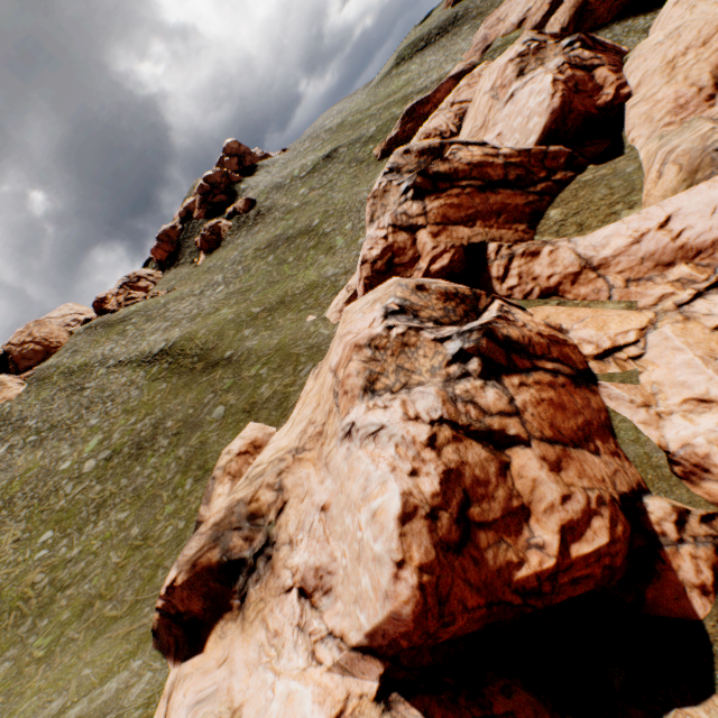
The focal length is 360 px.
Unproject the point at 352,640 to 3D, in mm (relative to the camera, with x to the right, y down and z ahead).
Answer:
(-175, 7957, 10164)

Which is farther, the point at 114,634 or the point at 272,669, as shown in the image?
the point at 114,634

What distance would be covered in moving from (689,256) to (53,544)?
40.6 meters

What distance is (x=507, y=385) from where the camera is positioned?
12250 mm

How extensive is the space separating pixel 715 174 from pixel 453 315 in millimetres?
12647

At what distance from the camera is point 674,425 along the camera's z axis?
39.3 feet

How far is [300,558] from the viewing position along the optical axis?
13.4 meters

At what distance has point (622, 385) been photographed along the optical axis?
14102 millimetres

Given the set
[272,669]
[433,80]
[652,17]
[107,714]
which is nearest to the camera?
[272,669]

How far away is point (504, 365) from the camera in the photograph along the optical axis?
12891 millimetres

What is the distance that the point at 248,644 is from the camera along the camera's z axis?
43.3 feet

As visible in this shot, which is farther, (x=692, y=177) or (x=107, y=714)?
(x=692, y=177)

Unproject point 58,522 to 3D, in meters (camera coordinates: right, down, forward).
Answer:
(-22.37, 12.17, 26.77)

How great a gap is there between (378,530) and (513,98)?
110ft

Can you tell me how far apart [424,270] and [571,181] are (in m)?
11.8

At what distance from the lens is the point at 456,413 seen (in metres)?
11.5

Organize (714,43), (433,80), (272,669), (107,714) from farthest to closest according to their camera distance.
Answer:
1. (433,80)
2. (714,43)
3. (107,714)
4. (272,669)

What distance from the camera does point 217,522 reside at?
55.9ft

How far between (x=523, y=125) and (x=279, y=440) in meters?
28.5

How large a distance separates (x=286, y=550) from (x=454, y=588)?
793cm

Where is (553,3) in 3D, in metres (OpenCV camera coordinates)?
(22.52, -41.08, 41.53)

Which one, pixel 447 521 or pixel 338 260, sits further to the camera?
pixel 338 260

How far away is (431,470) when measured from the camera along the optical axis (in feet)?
33.9
